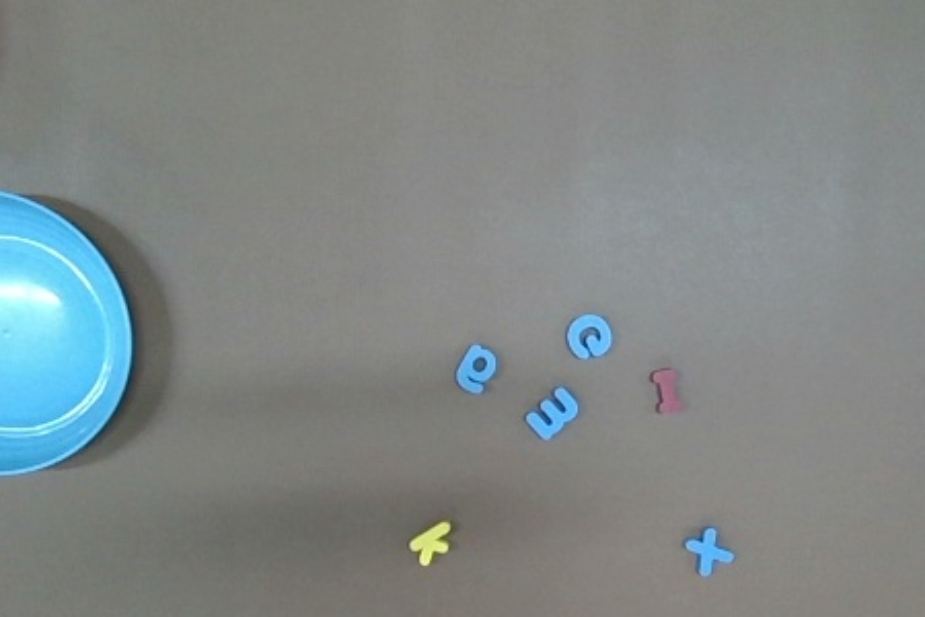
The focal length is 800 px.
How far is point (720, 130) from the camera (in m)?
0.565
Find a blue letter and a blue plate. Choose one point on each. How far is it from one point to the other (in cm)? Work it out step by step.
Blue letter: at (549, 416), depth ≈ 58.4 cm
Blue plate: at (25, 311), depth ≈ 56.0 cm
Gap across the image ≈ 37.9 cm
Depth gap = 58.4 - 56.0 = 2.4 cm
Straight-line distance = sqrt(gap across the image^2 + depth gap^2) = sqrt(37.9^2 + 2.4^2) = 38.0 cm
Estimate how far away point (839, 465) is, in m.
0.601
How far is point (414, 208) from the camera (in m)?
0.566
